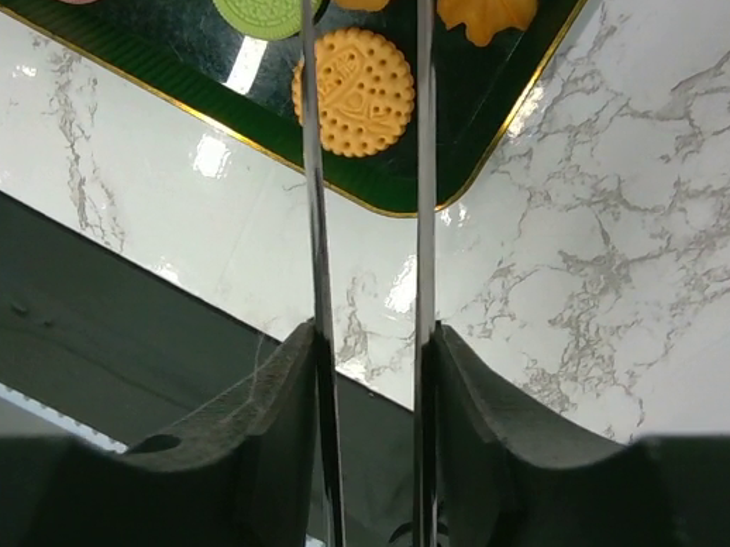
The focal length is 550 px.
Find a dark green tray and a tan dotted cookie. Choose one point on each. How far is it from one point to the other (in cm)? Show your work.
Dark green tray: at (157, 31), depth ≈ 22.0 cm
Tan dotted cookie: at (364, 78), depth ≈ 20.6 cm
Difference in the image plane ≈ 8.7 cm
Depth difference = 22.0 − 20.6 = 1.4 cm
Total distance = √(difference in the image plane² + depth difference²) = √(8.7² + 1.4²) = 8.8 cm
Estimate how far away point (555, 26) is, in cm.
18.5
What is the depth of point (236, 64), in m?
0.221
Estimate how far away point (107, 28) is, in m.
0.221
